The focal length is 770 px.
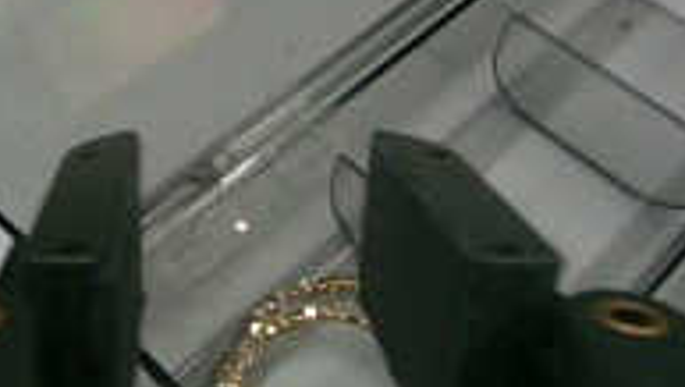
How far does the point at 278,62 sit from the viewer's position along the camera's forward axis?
20.9 centimetres

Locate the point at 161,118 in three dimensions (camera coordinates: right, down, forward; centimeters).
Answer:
(-4.6, -1.9, 19.3)

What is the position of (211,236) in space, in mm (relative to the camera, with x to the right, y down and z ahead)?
(-25, 8, 144)

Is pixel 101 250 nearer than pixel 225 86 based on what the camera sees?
Yes

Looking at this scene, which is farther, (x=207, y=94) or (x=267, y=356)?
(x=207, y=94)

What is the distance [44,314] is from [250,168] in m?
0.072

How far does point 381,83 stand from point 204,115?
0.055 metres

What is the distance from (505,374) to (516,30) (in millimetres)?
122

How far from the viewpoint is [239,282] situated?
0.166m

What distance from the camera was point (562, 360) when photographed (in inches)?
3.27

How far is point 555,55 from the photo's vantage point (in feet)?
0.633

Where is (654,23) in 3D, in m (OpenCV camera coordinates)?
(0.084, -0.047, 0.235)

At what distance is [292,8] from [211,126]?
0.047 metres

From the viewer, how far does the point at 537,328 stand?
0.291ft

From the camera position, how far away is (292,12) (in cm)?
22.0

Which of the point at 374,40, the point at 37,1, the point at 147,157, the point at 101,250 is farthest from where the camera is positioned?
the point at 37,1

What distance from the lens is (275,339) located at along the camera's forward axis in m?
0.165

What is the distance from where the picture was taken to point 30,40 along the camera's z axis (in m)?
0.201

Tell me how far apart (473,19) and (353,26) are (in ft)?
0.164

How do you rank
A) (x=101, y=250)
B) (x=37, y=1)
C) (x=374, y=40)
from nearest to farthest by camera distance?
(x=101, y=250), (x=374, y=40), (x=37, y=1)

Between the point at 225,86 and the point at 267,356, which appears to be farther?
the point at 225,86

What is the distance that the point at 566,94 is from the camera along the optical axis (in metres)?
0.195

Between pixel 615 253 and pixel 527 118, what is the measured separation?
1.56 inches
